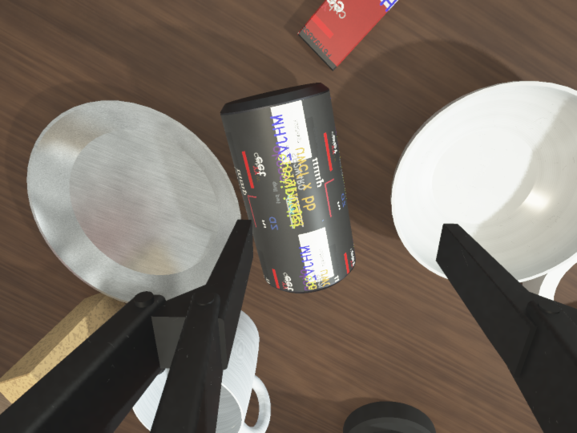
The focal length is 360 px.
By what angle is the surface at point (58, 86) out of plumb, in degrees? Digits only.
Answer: 90
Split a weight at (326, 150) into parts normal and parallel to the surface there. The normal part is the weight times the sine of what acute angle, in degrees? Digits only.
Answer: 35
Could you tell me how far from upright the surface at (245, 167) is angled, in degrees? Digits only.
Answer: 53
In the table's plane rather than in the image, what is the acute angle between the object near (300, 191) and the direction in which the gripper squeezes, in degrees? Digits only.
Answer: 78
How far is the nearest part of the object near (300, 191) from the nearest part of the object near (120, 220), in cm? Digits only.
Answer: 1.3
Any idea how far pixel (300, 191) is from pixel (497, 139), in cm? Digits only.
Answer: 13.8
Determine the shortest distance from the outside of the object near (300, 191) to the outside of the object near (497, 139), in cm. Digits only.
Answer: 2.7
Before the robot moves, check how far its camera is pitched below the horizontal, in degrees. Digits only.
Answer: 65
